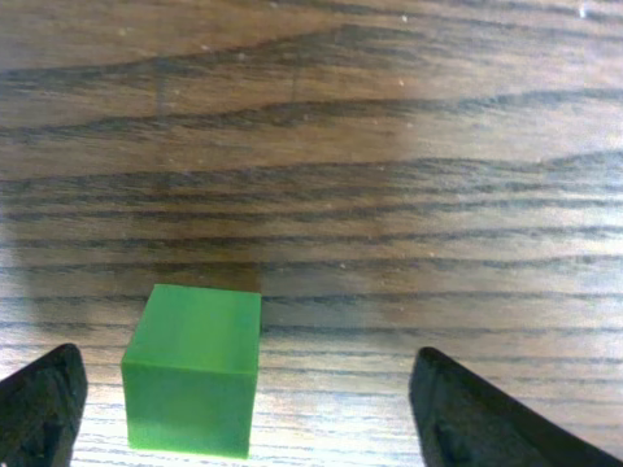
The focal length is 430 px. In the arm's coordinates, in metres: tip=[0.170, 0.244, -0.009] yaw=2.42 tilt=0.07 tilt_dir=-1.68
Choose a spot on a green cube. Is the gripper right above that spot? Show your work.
Green cube: at (192, 370)
Going straight down, the gripper lands at: (251, 368)
Offset right in the image ≈ -0.010 m
Offset up in the image ≈ 0.014 m
Image right, in the arm's axes = (cos(yaw), sin(yaw)) = (cos(2.42), sin(2.42)) = (-0.751, 0.661)
Image up, in the arm's axes = (-sin(yaw), cos(yaw)) = (-0.661, -0.751)
Move = offset right × image right + offset up × image up = -0.010 × (-0.751, 0.661) + 0.014 × (-0.661, -0.751) = (-0.002, -0.017) m
Target = tip + move = (0.170, 0.244) + (-0.002, -0.017) = (0.168, 0.227) m
Distance to move = √((-0.002)² + (-0.017)²) = 0.017 m
Lined up (within 0.02 m)? 0.017 < 0.02, so yes
